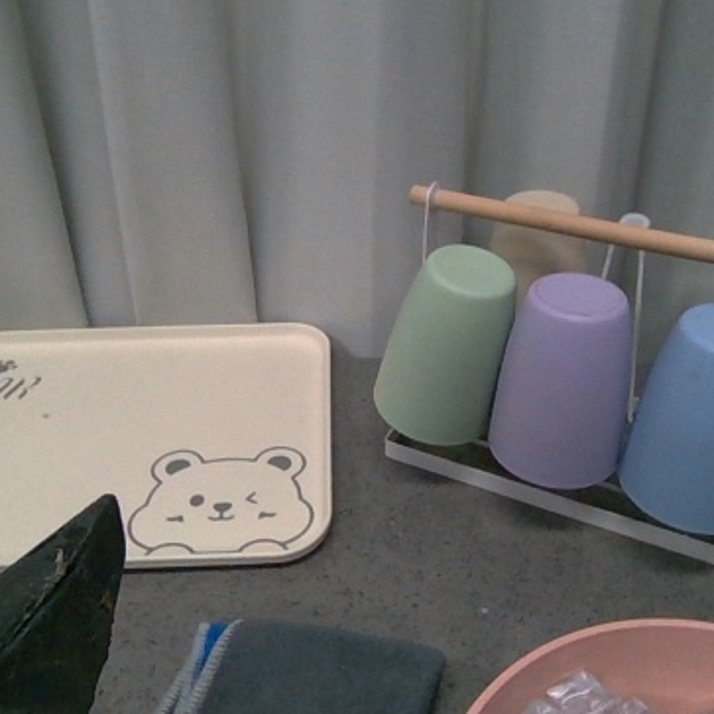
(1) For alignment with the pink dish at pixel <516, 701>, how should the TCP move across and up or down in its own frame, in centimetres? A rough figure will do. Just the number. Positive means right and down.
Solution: 5, 19
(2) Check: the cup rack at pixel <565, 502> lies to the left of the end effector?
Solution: no
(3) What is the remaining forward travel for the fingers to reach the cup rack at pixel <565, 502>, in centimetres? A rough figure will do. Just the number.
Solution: 30
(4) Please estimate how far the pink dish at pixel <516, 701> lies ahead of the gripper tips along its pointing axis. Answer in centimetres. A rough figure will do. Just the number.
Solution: 11
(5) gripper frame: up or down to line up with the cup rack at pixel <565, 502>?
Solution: down
